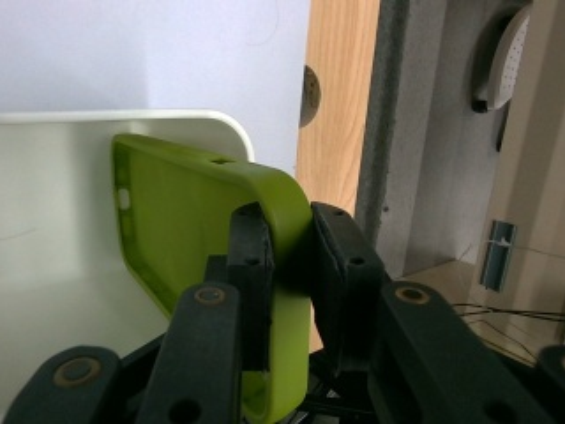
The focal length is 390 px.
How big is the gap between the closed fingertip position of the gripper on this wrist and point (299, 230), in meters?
0.020

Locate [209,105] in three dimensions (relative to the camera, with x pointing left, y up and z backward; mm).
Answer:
(46, 66, -235)

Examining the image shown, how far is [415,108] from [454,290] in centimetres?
71.7

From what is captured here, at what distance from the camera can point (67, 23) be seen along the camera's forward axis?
0.177m

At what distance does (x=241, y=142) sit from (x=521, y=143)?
1226 millimetres

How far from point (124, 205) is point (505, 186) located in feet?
4.015

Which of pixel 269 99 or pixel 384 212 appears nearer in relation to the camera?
pixel 269 99

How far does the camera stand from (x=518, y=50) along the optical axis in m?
1.528

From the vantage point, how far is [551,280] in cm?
110.5

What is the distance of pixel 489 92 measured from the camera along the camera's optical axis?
1.591 meters

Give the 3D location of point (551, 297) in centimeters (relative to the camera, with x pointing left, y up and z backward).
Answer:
(-73.7, -23.6, -110.7)

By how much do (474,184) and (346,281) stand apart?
6.429ft

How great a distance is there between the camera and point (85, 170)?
0.197m

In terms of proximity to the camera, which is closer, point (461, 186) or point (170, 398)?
point (170, 398)

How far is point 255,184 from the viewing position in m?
0.094

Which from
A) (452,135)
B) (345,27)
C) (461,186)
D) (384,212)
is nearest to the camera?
(345,27)

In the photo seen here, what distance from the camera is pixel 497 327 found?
1.217m

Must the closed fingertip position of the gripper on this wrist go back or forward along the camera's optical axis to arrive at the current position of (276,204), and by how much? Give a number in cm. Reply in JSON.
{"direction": "back", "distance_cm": 2.1}

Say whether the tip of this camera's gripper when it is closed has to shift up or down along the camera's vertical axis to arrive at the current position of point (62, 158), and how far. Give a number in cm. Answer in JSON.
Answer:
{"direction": "up", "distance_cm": 3.4}

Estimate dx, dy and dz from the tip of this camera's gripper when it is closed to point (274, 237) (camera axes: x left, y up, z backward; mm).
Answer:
(2, 0, 23)

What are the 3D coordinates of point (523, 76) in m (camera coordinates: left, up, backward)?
(-0.674, 0.380, -1.125)

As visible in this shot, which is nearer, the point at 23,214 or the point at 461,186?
the point at 23,214

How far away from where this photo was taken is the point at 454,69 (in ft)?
4.966

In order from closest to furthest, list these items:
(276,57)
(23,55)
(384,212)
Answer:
(23,55) < (276,57) < (384,212)

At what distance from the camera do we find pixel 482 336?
1252mm

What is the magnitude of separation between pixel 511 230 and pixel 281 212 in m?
1.272

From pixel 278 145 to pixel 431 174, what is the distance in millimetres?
1443
